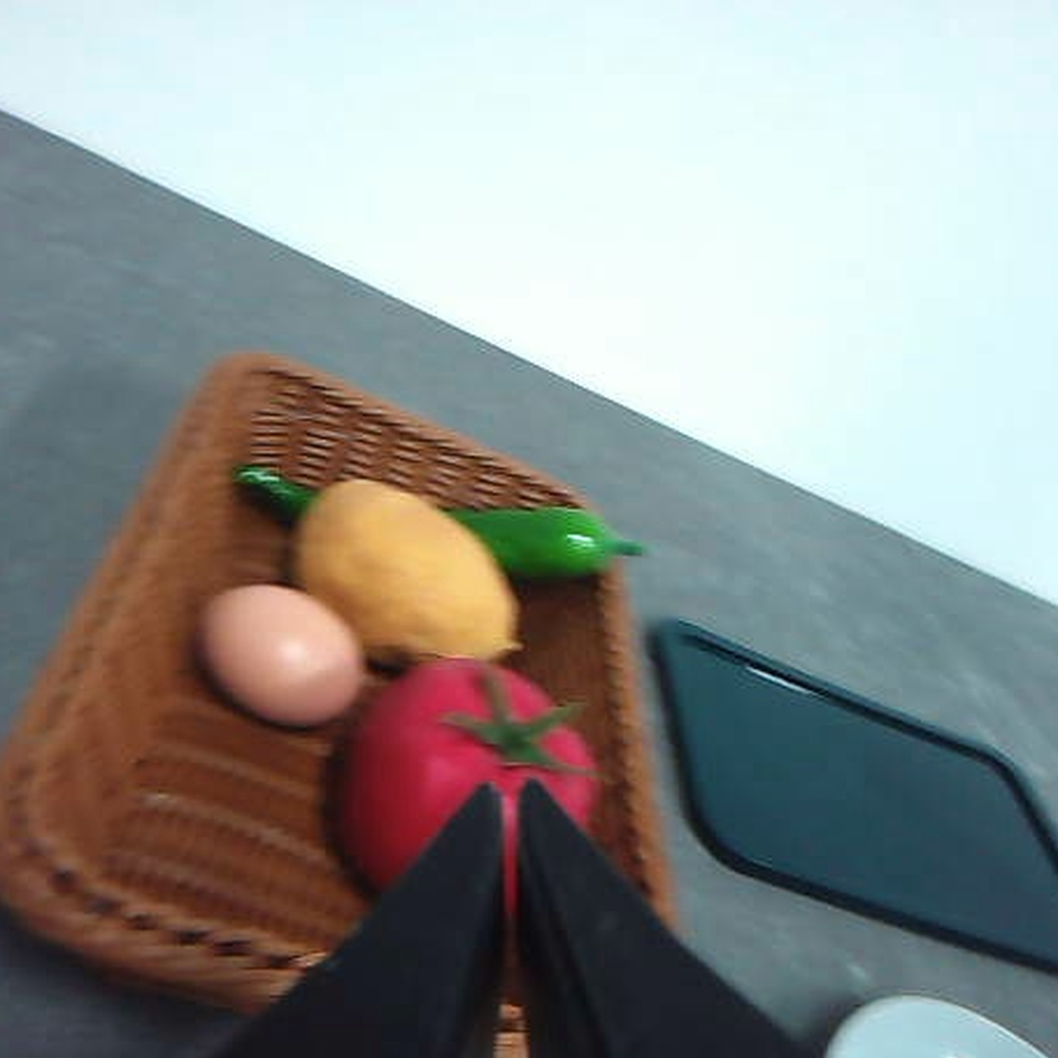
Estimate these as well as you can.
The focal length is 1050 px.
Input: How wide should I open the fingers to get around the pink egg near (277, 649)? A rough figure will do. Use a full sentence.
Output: The estimated width of the pink egg near (277, 649) is 2 in.
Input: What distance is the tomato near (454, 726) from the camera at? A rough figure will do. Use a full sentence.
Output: The estimated depth of the tomato near (454, 726) from the camera is 13 in.
